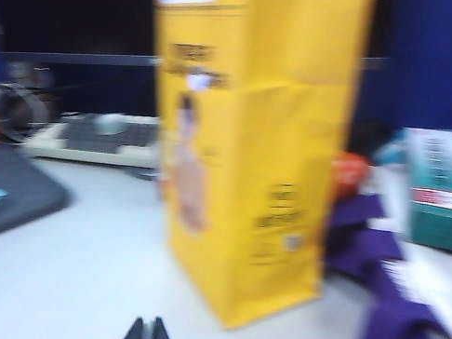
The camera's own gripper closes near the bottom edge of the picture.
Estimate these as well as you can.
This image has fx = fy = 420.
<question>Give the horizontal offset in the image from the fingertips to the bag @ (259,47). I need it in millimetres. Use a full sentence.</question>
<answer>The TCP must translate sideways to align with the bag @ (259,47), by 53 millimeters right.</answer>
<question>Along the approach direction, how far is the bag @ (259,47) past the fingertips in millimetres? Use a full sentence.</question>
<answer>To be level with the bag @ (259,47), the gripper must still advance 223 millimeters.</answer>
